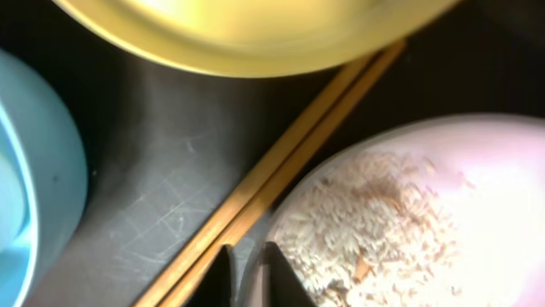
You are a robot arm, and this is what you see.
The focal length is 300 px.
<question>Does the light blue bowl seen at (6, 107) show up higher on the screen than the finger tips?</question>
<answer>Yes.</answer>
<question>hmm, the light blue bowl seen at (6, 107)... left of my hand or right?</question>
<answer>Going by the photo, left.</answer>
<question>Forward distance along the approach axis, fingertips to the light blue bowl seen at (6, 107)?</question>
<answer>0.8 centimeters or so.</answer>
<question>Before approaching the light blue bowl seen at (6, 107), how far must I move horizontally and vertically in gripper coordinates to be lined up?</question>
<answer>It's 6.4 centimeters left and 5.0 centimeters up.</answer>
